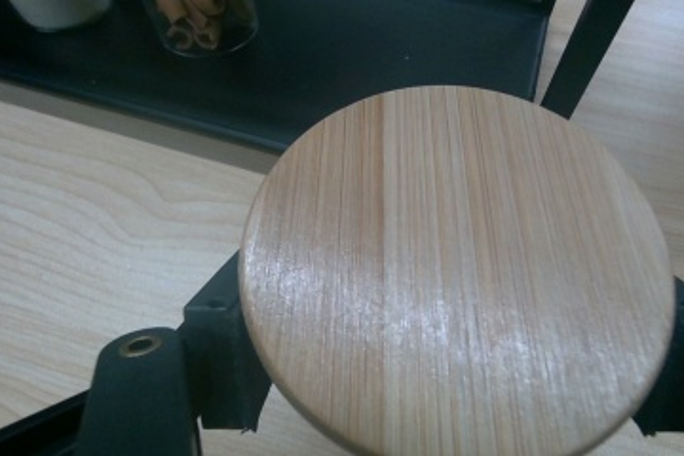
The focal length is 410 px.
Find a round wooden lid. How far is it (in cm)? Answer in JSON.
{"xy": [456, 276], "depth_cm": 5.8}
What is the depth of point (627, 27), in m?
0.319
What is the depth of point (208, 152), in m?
0.238
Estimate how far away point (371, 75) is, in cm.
25.9
